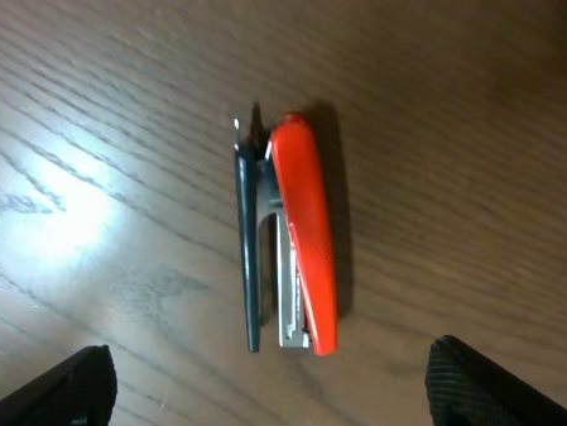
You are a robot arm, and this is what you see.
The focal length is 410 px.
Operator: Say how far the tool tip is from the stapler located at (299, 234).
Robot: 7.3 centimetres, roughly.
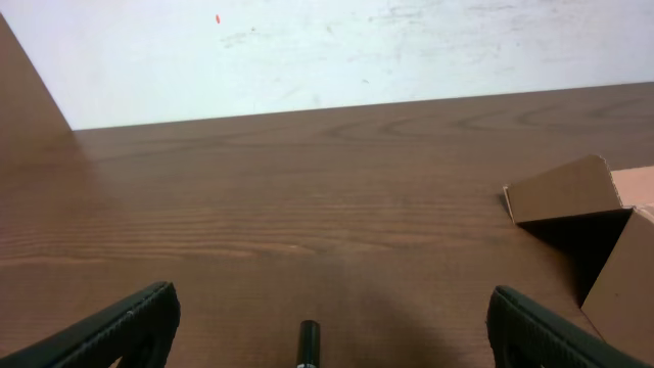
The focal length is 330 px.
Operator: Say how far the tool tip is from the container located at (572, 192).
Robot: 23.0 centimetres, roughly.
